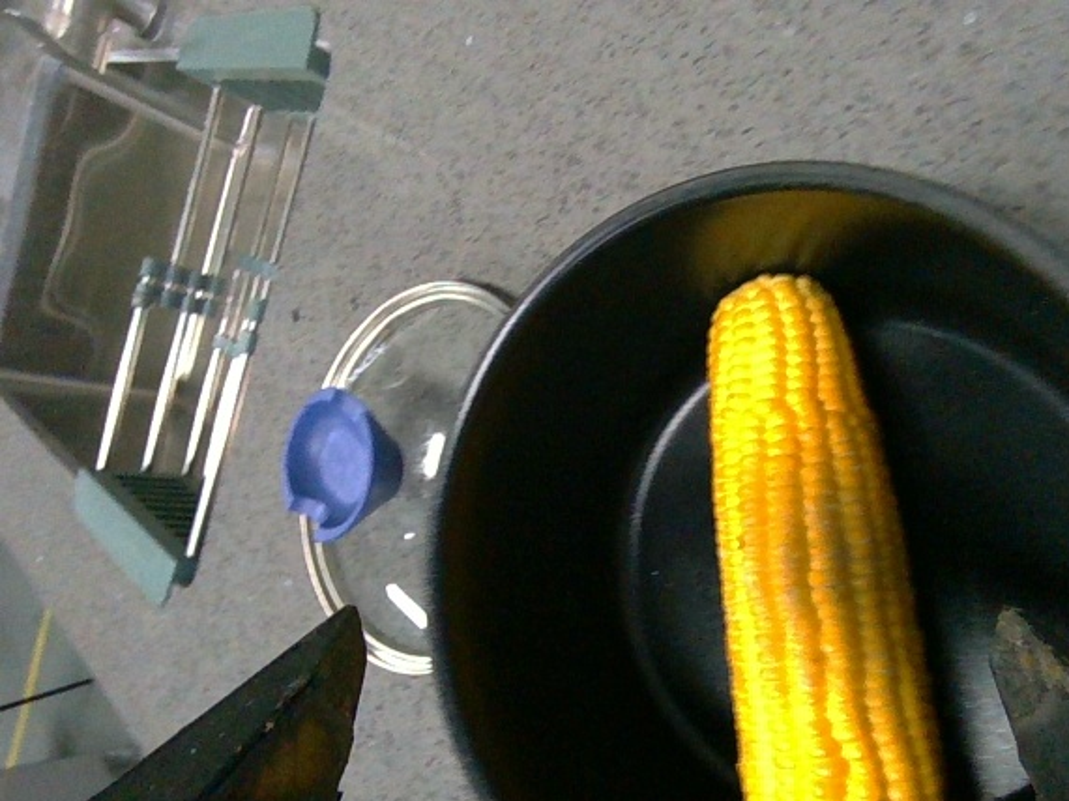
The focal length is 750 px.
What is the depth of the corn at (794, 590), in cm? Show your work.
Real span ~ 4.8 cm
Edge pixels: (721, 602), (908, 572)
Apparent span = sqrt((908 - 721)**2 + (602 - 572)**2) = 189 px
Depth = focal length * real span / apparent span = 750 * 4.8 / 189 = 19.0 cm
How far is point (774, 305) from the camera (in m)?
0.201
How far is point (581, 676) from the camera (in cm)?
23.5
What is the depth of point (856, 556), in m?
0.183
